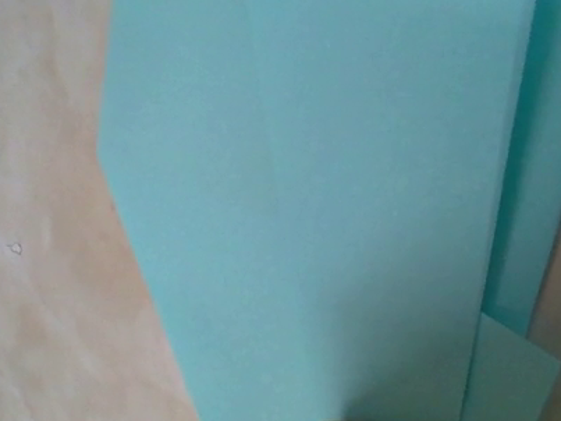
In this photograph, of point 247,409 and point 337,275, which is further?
point 247,409

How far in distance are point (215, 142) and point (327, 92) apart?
2.9 centimetres

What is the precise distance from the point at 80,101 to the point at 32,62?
0.022 metres

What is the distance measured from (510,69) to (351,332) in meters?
0.044

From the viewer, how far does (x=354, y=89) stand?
0.077 m

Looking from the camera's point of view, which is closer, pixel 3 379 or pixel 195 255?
pixel 195 255

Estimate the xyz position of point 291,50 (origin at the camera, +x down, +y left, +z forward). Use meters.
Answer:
(-0.024, -0.002, 0.085)

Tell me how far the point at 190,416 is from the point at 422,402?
60 mm

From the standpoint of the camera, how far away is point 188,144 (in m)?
0.107

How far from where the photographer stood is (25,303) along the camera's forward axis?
15.8cm

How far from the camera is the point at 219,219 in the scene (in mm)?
103

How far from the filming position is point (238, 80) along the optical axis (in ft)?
0.315

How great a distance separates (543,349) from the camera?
2.74 inches

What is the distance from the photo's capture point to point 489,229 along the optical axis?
0.069 meters

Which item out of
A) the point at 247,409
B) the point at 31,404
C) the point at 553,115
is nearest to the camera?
the point at 553,115

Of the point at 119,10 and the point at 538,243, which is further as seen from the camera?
the point at 119,10

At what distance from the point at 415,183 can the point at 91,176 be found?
8.5cm

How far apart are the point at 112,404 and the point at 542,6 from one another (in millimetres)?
126

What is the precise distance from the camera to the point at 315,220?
8.6 cm

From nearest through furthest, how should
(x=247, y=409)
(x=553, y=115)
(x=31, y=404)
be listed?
(x=553, y=115)
(x=247, y=409)
(x=31, y=404)

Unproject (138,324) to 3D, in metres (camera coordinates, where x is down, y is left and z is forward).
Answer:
(0.026, 0.032, 0.127)

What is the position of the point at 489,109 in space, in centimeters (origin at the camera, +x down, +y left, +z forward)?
(-1.3, -2.6, 6.7)

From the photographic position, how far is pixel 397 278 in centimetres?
7.7
